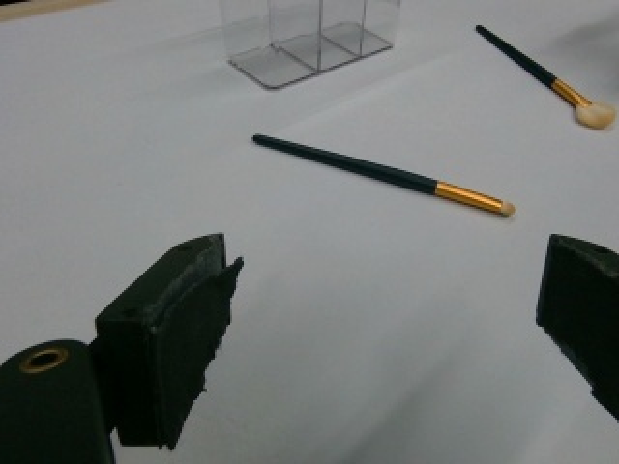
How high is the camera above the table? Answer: 156 millimeters.
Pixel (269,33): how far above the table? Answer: 38 millimeters.
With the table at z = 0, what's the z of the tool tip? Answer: 67 millimeters.
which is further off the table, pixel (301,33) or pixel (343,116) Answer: Pixel (301,33).
